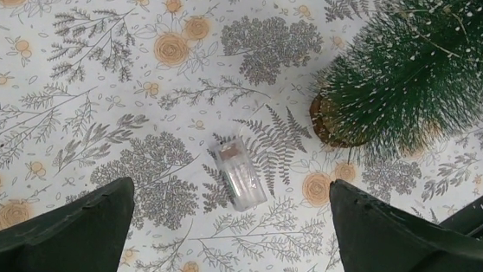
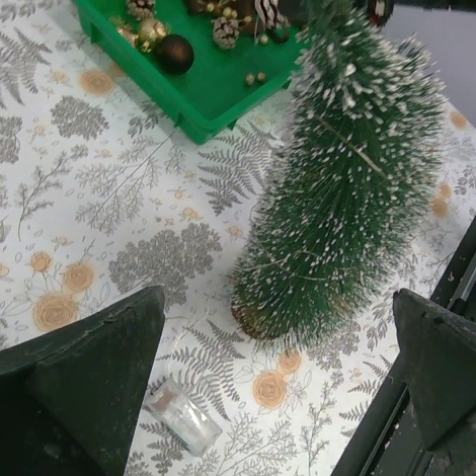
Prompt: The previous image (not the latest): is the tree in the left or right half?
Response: right

